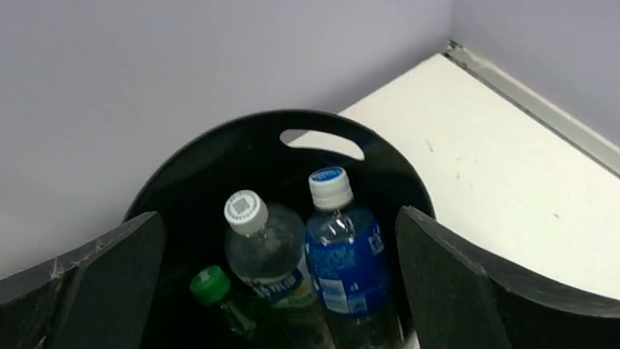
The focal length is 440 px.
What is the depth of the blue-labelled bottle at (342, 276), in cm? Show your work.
Physical span ≈ 6.0 cm
Opposite edges: (313, 285), (387, 265)
Span in the image = √((387 - 313)² + (285 - 265)²) = 77 px
Depth = focal length · physical span / span in the image = 440 · 6.0 / 77 = 34.3 cm
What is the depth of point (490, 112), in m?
0.59
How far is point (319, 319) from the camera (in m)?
0.40
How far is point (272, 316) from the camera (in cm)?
38.1
